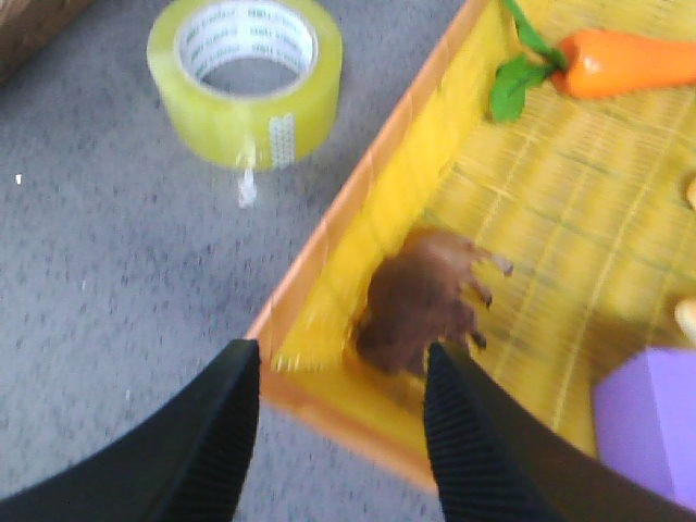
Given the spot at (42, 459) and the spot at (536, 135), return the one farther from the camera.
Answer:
Measured from the camera, the farther of the spot at (42, 459) and the spot at (536, 135) is the spot at (536, 135).
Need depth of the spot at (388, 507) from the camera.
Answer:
The distance between the lens and the spot at (388, 507) is 0.253 metres.
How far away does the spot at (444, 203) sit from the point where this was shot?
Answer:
The estimated depth of the spot at (444, 203) from the camera is 0.313 metres.
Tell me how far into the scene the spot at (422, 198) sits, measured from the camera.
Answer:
The depth at the spot at (422, 198) is 0.299 metres.
